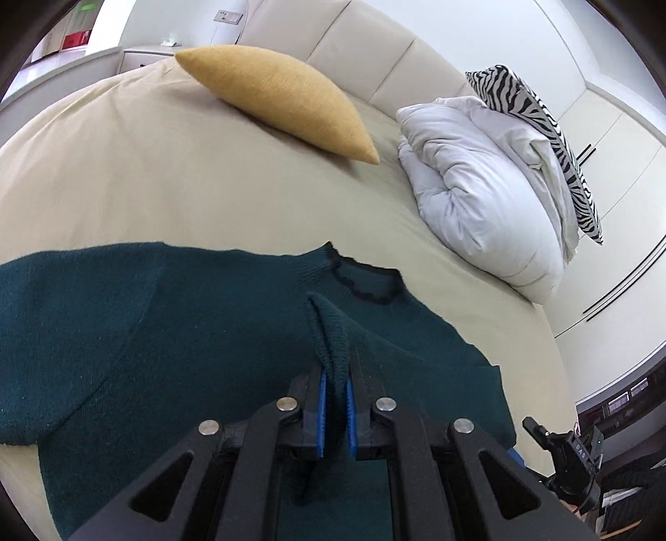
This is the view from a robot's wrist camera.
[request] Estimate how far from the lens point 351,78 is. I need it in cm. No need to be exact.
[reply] 113
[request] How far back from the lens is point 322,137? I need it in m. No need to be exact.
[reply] 0.39
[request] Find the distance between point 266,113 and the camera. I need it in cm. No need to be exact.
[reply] 35
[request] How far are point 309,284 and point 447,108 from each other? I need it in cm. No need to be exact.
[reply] 63
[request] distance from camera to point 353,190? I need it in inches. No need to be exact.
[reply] 15
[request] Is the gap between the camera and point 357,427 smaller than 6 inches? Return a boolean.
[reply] true
